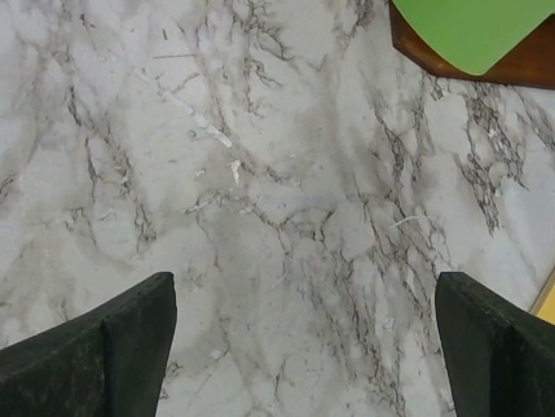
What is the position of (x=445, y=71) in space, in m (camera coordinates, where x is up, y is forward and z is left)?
(0.116, 0.424, -0.143)

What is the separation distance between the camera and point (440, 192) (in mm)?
399

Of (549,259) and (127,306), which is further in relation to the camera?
(549,259)

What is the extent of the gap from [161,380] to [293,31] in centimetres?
34.5

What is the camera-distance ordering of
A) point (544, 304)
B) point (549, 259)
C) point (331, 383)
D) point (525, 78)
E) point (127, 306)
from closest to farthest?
point (127, 306), point (331, 383), point (544, 304), point (549, 259), point (525, 78)

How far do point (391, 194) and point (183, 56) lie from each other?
0.191 m

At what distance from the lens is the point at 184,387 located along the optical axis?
0.327m

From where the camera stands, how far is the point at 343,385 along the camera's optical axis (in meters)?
0.343

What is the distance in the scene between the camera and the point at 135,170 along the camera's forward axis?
0.365m

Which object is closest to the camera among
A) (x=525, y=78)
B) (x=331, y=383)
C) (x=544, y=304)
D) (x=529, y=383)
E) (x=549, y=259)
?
(x=529, y=383)

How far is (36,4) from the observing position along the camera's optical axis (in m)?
0.389

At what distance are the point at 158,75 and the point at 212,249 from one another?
13.7cm

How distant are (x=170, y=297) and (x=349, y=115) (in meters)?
0.293

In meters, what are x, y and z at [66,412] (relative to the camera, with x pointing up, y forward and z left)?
(-0.034, 0.088, 0.035)

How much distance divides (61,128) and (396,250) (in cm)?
25.3

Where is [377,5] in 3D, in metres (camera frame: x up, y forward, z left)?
(0.178, 0.443, -0.088)

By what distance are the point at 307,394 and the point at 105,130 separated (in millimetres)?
229

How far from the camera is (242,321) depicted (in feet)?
1.133

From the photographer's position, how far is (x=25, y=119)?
0.363 metres

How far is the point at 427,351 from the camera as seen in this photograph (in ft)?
1.178

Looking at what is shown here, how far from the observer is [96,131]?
1.208ft

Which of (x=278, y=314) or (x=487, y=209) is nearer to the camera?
(x=278, y=314)
